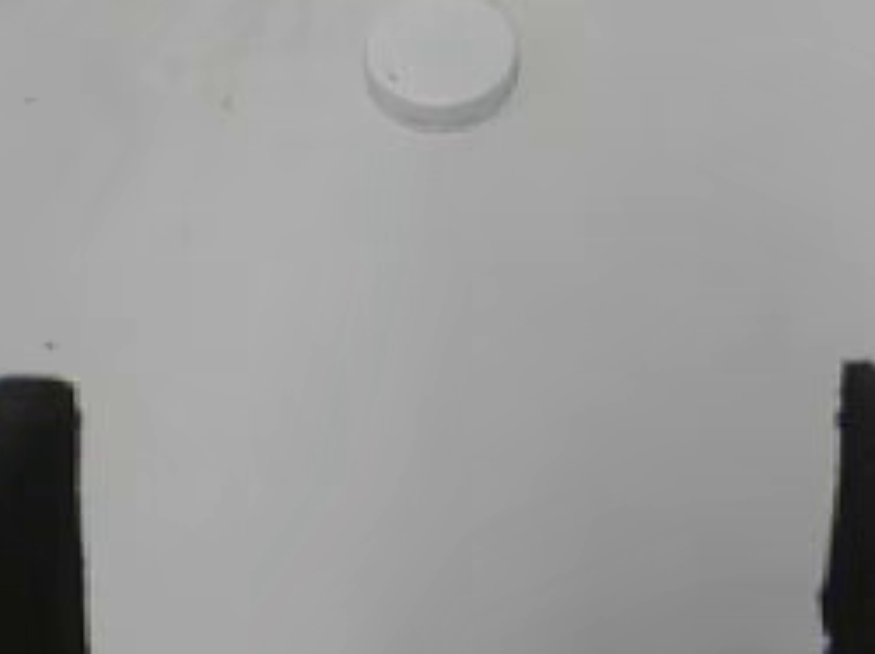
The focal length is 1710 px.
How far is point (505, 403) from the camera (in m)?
0.383
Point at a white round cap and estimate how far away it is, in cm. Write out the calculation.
Position in the image: (446, 50)
Endpoints: (369, 62), (516, 62)
Span in the image = 516 - 369 = 147 px
Physical span ≈ 3.8 cm
Depth = focal length * physical span / span in the image = 1710 * 3.8 / 147 = 44.2 cm
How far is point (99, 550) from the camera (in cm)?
35.9
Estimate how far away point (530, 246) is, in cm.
40.8
